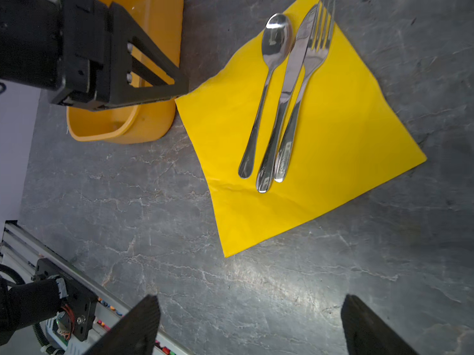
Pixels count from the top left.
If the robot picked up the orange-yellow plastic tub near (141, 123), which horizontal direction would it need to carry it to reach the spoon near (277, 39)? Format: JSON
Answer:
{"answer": "right"}
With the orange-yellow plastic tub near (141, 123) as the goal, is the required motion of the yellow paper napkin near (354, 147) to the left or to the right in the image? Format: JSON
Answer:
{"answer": "left"}
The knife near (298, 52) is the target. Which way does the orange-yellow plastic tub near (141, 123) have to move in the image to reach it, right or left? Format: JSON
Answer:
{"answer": "right"}
